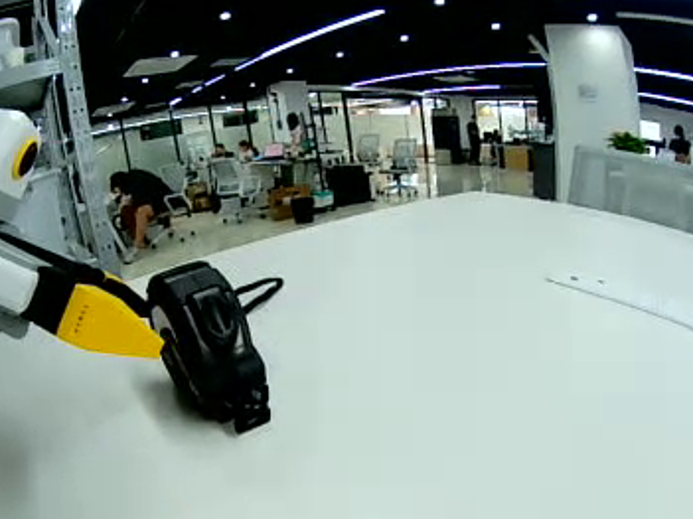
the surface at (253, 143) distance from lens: 18.3 feet
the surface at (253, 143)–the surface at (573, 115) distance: 13.8 feet
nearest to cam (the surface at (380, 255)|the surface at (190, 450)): the surface at (190, 450)
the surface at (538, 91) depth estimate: 17.0 feet
